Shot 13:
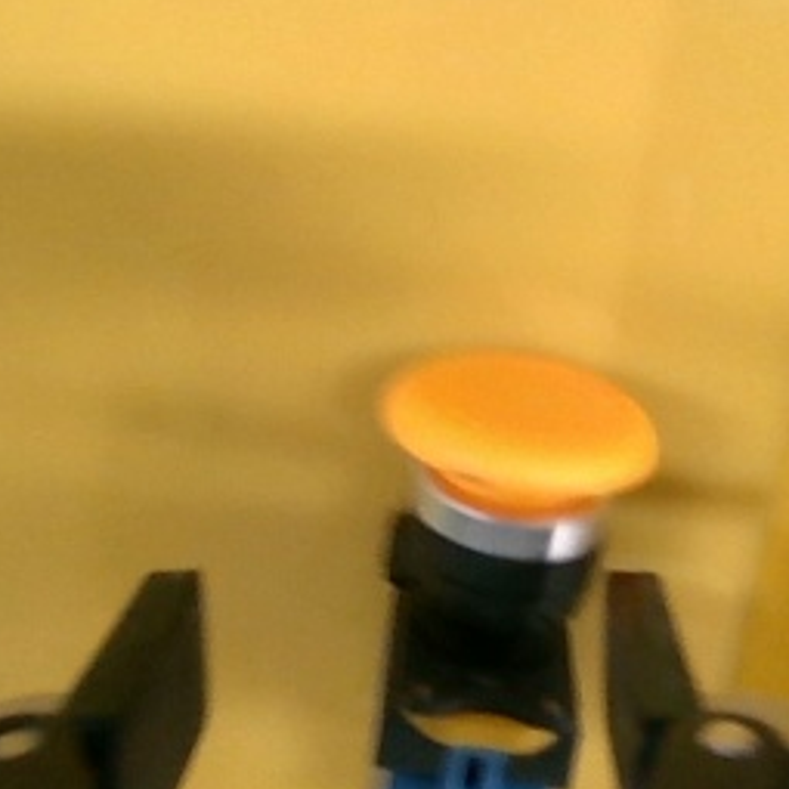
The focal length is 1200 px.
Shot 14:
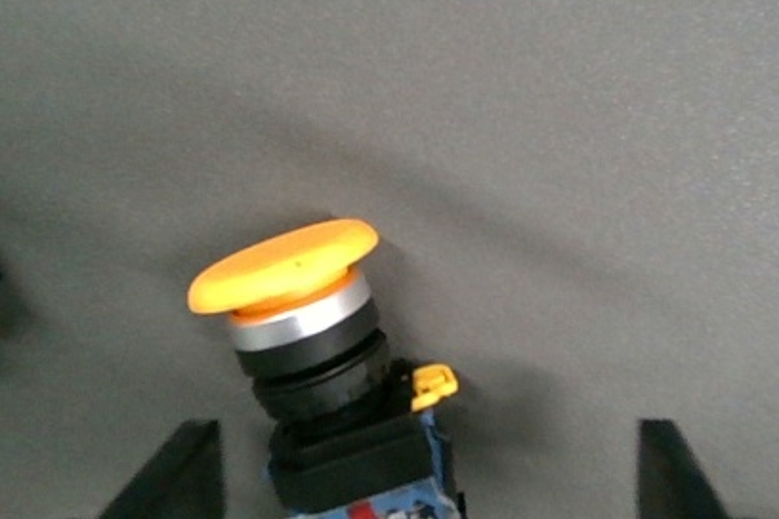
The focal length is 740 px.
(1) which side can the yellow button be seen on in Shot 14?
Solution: left
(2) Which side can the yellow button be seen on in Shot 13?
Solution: right
